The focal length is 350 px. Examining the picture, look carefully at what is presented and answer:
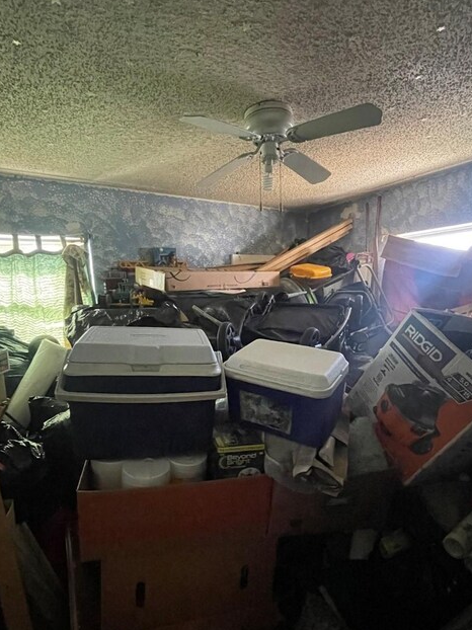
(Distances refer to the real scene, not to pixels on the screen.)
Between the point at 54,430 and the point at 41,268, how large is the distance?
1.86 m

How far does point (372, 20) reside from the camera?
1.11 metres

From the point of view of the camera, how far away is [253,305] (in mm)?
2074

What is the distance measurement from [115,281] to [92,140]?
3.15ft

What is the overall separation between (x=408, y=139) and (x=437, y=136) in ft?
0.47

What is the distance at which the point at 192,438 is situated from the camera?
2.98ft

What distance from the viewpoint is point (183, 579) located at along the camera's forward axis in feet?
2.97

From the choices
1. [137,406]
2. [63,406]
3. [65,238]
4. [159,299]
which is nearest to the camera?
[137,406]

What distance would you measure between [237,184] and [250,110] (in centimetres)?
129

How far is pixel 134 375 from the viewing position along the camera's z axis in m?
0.86

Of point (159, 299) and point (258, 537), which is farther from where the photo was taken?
point (159, 299)

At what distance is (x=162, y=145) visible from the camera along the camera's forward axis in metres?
2.10

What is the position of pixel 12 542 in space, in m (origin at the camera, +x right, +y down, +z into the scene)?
(-0.63, 0.64, 0.93)

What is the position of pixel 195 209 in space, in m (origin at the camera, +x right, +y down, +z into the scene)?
(-0.38, -0.99, 3.44)

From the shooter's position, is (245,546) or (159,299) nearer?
(245,546)

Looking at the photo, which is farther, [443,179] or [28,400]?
[443,179]

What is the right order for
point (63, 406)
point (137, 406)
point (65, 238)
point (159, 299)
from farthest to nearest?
point (65, 238)
point (159, 299)
point (63, 406)
point (137, 406)

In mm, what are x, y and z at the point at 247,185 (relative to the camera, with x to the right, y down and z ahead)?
(96, -1030, 2926)

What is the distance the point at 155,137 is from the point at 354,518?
201 centimetres

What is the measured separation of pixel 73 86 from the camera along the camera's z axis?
1456 mm

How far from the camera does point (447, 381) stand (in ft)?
3.09

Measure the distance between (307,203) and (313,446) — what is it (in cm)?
315

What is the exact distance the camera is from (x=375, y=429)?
3.48ft
